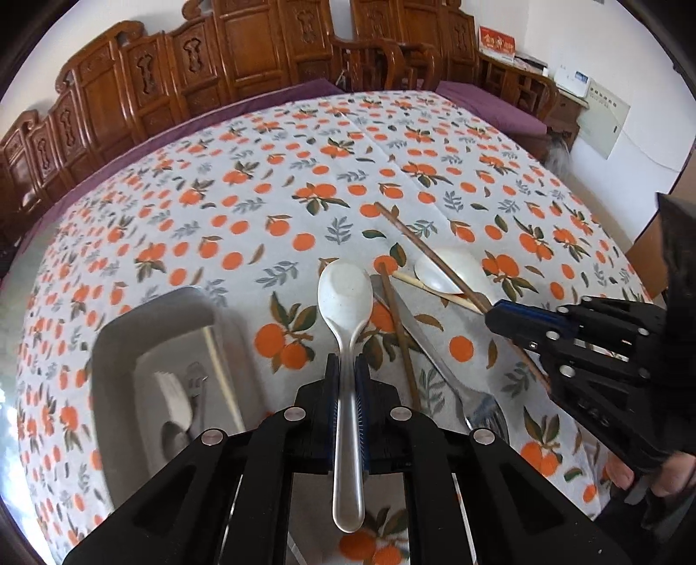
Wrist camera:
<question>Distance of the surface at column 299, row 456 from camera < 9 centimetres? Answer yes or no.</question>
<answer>yes</answer>
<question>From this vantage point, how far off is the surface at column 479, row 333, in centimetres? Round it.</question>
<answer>~19 centimetres</answer>
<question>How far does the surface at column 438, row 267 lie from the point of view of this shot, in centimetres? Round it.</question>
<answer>~21 centimetres</answer>
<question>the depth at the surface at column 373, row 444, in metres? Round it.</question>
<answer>~0.07 metres</answer>
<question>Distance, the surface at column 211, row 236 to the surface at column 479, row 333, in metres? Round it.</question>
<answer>~0.27 metres</answer>
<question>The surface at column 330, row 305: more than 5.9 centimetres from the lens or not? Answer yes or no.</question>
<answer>yes</answer>
